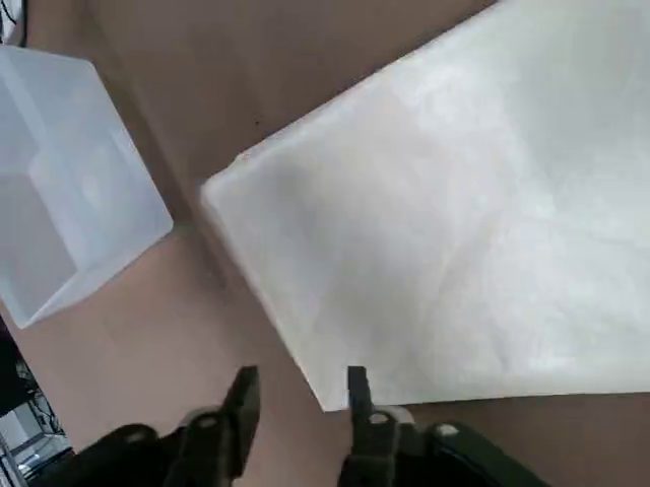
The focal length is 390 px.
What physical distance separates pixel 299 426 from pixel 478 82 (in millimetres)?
385

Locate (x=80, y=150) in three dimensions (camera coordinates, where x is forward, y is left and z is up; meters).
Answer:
(0.403, 0.253, 0.098)

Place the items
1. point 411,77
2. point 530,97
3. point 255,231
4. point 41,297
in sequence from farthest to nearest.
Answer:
1. point 41,297
2. point 255,231
3. point 411,77
4. point 530,97

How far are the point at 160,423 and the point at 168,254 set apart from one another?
31.8cm

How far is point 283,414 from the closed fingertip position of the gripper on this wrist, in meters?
0.327

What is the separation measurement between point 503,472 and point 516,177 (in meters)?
0.204

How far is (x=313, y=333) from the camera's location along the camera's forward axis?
15.00 inches

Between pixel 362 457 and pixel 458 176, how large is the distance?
0.219 meters

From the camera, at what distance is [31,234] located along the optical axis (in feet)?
1.975

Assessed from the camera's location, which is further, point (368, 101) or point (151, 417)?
point (151, 417)

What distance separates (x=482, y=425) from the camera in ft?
1.042

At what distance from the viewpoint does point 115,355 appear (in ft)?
2.095

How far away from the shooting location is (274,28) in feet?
1.027

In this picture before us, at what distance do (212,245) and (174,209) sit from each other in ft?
0.220

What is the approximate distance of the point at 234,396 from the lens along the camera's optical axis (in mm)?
127

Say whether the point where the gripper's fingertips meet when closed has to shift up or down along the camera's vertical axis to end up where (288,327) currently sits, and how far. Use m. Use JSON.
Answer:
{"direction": "down", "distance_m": 0.028}

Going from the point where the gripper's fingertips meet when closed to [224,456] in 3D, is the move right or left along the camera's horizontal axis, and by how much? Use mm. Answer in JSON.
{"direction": "left", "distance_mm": 18}

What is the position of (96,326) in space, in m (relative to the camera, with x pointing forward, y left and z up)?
(0.642, 0.377, -0.133)

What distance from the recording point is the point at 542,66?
223 millimetres

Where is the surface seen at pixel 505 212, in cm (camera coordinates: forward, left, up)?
(25.8, -11.8, 2.2)

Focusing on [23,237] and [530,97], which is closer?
[530,97]

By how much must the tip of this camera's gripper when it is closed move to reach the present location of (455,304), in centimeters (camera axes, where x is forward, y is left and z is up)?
(14.1, -10.6, 1.0)

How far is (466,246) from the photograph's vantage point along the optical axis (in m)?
0.278

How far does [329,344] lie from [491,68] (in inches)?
10.34

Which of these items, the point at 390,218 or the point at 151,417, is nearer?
the point at 390,218

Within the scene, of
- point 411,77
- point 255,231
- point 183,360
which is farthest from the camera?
point 183,360

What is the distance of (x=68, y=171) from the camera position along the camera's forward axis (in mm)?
388
